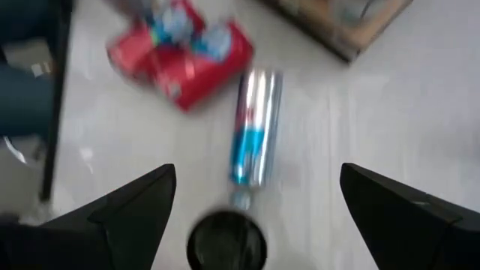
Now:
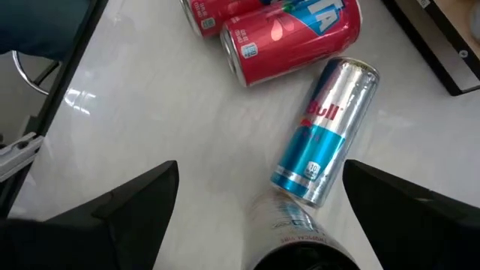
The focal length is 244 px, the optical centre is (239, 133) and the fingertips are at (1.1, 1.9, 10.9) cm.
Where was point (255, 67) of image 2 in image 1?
[185, 99]
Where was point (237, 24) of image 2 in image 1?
[161, 74]
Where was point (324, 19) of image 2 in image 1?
[221, 50]
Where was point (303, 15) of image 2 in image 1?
[205, 53]
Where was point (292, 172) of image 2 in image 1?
[238, 167]
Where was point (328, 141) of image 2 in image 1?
[256, 136]
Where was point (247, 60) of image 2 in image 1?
[176, 97]
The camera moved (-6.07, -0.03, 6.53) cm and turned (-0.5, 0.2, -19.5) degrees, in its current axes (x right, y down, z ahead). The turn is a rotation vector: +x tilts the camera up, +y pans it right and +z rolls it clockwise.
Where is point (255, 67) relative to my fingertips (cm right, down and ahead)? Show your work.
In image 1: (185, 99)
Lens distortion: small
With the camera's turn undone = (185, 99) rotated by (0.5, -0.2, 19.5) degrees = (199, 81)
Shift in x = 199 − 255 = -56 px
Pixels from centre = 199 − 239 = -40 px
Depth = (focal length × move right − pixels from centre × move ahead) / shift = (244 × (-6.07) − (-40) × 6.53) / (-56) = (-1481.08 − (-261.2)) / (-56) = -1219.88 / (-56) = 21.8 cm
Right of the camera = (x − centre x) × depth / focal length = (255 − 239) × 21.8 / 244 = 1.4 cm
Down from the camera = (y − centre y) × depth / focal length = (67 − 133) × 21.8 / 244 = -5.9 cm
From the fingertips = (right, down, depth) − fingertips = (1.4, -5.9, 21.8) − (1.1, 1.9, 10.9) = (0.3, -7.8, 10.9) cm
Would the fingertips close on that exact spot? no
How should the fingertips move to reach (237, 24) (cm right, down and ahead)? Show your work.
In image 1: (161, 74)
Lens distortion: small
With the camera's turn undone = (161, 74) rotated by (0.5, -0.2, 19.5) degrees = (185, 49)
Shift in x = 185 − 237 = -52 px
Pixels from centre = 185 − 239 = -54 px
Depth = (focal length × move right − pixels from centre × move ahead) / shift = (244 × (-6.07) − (-54) × 6.53) / (-52) = (-1481.08 − (-352.62)) / (-52) = -1128.46 / (-52) = 21.7 cm
Right of the camera = (x − centre x) × depth / focal length = (237 − 239) × 21.7 / 244 = -0.2 cm
Down from the camera = (y − centre y) × depth / focal length = (24 − 133) × 21.7 / 244 = -9.7 cm
From the fingertips = (right, down, depth) − fingertips = (-0.2, -9.7, 21.7) − (1.1, 1.9, 10.9) = (-1.3, -11.6, 10.8) cm
Would the fingertips close on that exact spot? no
